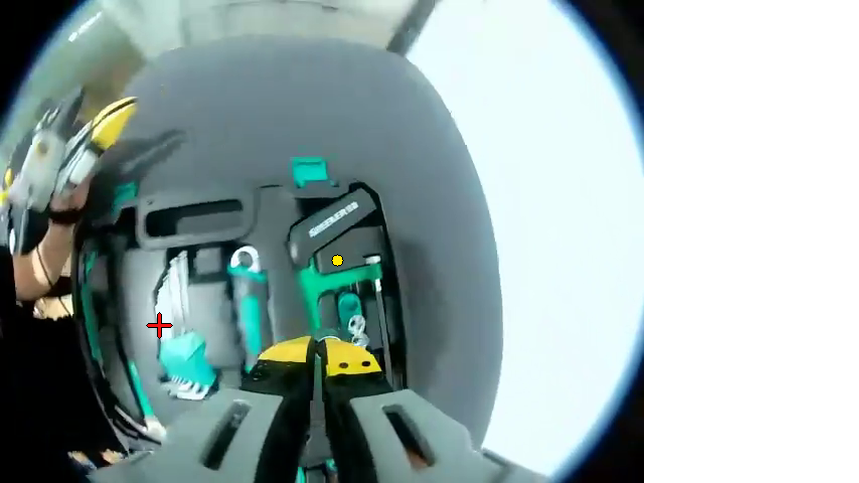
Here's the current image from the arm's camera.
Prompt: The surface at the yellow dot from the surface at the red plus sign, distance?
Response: 169 mm

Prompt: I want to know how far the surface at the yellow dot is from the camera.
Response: 181 mm

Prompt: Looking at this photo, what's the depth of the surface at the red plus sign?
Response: 134 mm

